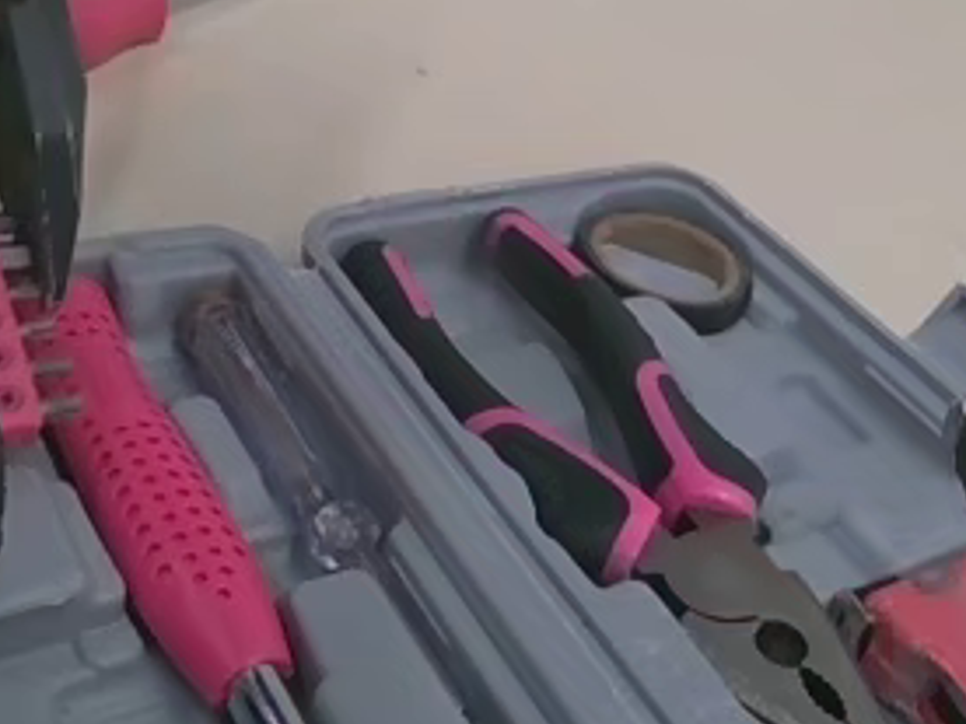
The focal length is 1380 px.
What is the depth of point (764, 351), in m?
0.310
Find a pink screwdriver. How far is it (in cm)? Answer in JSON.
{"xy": [120, 12], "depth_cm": 38.1}
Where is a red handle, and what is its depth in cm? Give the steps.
Pixel: (190, 571)
Edges: (96, 527), (206, 465)
Size in pixels = sqrt((206 - 96)^2 + (527 - 465)^2) = 126 px
Real size ≈ 2.1 cm
Distance = focal length * real size / size in pixels = 1380 * 2.1 / 126 = 23.0 cm
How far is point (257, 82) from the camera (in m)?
0.385
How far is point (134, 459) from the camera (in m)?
0.236
